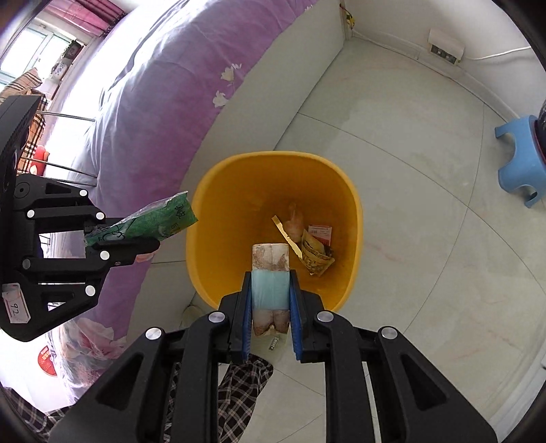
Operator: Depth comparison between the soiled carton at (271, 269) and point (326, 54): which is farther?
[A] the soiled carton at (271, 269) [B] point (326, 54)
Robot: [B] point (326, 54)
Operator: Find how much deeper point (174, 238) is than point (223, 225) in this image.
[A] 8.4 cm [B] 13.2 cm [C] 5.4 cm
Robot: [B] 13.2 cm
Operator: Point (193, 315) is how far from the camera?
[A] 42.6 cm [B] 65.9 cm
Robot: [B] 65.9 cm
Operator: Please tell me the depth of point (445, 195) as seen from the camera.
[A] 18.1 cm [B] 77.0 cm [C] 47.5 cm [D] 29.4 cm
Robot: [C] 47.5 cm
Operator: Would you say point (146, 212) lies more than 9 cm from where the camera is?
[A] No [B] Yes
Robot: [B] Yes
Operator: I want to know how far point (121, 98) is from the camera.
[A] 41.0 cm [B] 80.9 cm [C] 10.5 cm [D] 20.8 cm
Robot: [D] 20.8 cm
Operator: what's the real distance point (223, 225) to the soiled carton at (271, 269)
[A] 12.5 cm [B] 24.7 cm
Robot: [B] 24.7 cm
